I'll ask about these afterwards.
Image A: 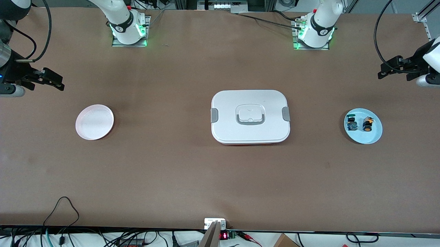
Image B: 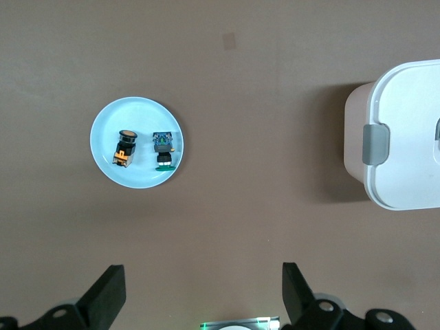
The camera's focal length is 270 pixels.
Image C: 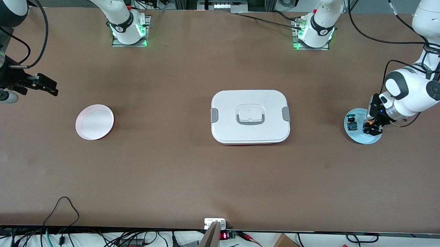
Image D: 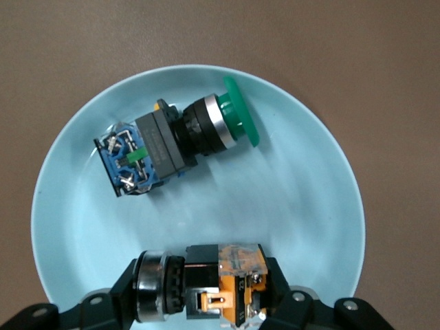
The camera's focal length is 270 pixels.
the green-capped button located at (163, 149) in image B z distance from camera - 525 millimetres.
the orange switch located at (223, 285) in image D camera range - 122 millimetres.
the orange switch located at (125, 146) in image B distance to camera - 514 millimetres.
